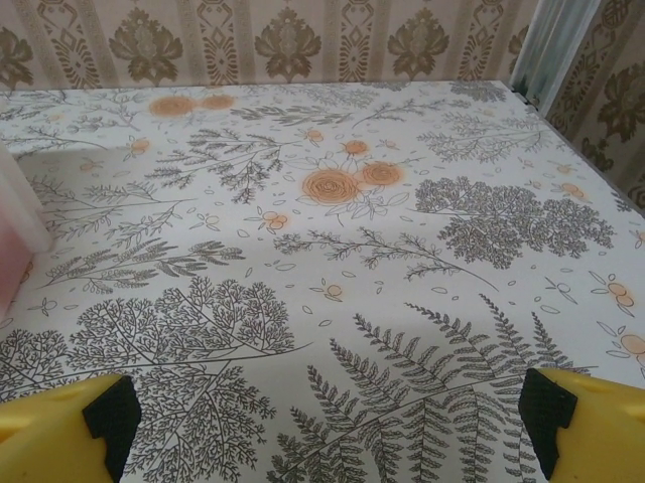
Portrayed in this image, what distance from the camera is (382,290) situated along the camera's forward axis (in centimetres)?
21.8

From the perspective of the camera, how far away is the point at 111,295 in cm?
20.8

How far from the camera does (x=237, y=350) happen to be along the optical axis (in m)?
0.19

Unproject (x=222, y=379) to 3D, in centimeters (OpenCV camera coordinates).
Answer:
(-4.7, 6.3, 17.8)

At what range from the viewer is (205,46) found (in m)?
0.40

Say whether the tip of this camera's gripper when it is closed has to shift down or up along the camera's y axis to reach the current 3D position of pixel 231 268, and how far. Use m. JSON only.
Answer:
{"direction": "up", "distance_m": 0.020}

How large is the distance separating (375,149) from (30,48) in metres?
0.35

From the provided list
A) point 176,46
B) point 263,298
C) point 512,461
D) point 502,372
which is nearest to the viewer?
point 512,461

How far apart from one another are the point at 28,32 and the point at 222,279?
1.122 feet

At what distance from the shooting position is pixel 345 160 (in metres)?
0.31

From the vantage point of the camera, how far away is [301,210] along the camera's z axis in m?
0.26

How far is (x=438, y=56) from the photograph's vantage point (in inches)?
17.31

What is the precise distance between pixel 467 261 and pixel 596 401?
0.17m

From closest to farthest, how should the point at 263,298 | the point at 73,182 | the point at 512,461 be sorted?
1. the point at 512,461
2. the point at 263,298
3. the point at 73,182

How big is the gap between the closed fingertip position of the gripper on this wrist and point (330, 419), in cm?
8.5

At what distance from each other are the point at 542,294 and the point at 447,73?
1.066ft

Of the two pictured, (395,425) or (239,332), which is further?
(239,332)

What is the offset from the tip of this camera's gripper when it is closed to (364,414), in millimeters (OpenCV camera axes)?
(16, 40, 77)

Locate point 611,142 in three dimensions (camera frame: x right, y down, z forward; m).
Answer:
(0.278, -0.096, 0.378)

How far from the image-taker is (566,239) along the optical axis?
9.97 inches

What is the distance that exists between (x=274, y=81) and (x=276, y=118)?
108mm

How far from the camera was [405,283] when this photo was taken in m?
0.22

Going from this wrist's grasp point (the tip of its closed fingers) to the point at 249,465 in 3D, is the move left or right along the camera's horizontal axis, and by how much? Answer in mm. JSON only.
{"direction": "left", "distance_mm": 31}

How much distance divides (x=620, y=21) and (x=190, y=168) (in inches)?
16.02

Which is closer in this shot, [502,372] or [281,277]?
[502,372]

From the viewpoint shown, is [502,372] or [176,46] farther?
[176,46]

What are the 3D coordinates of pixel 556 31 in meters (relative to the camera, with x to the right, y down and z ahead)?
(0.244, -0.221, 0.410)
